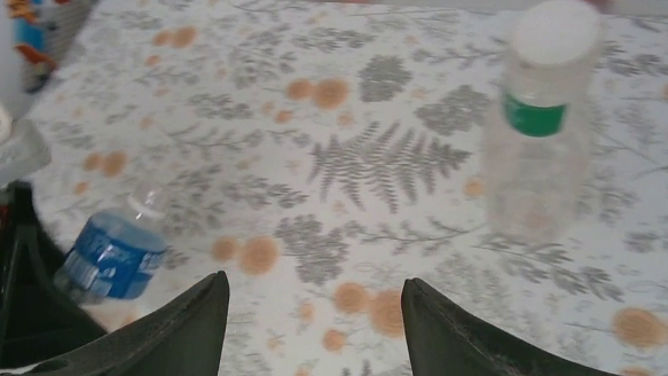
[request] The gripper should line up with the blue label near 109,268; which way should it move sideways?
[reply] left
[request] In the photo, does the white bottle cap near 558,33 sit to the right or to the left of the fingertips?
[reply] right
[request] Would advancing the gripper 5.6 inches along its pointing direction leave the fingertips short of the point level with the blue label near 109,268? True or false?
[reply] false
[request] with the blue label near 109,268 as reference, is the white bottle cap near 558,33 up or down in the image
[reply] up
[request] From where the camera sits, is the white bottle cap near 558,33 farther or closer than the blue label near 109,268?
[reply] closer
